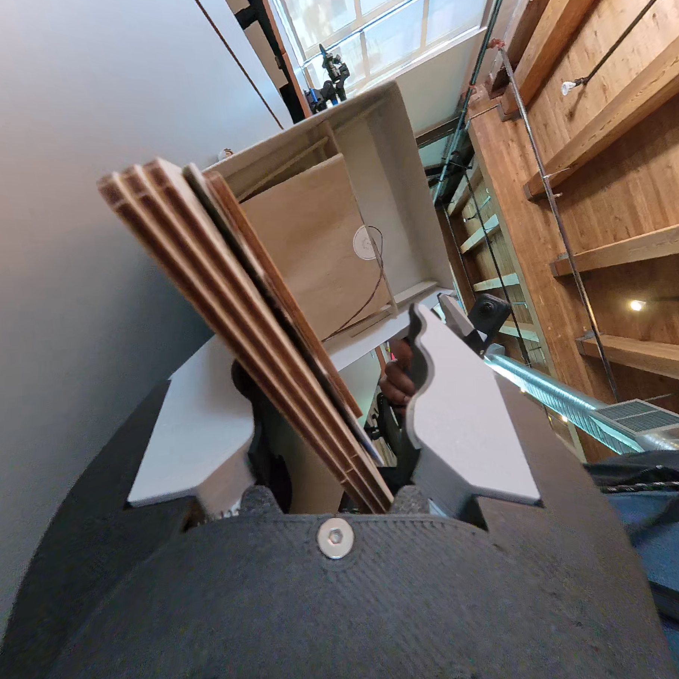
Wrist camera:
The spot at <227, 510> is how far from the camera?
0.07 metres.
The spot at <512, 201> is how far from the camera?
4.56 metres.
The spot at <621, 260> is how far from the camera?
3.15 metres.
The spot at <17, 392> is how far from the camera?
0.08 metres.
The spot at <582, 5> is how far from the camera?
2.80 metres.
The spot at <222, 49> is how far from the camera?
0.39 metres.
distance from camera to the spot at <540, 111>?
4.02 metres.
how far is the spot at <540, 111> from the spot at <512, 201> in real life
1.10 metres.
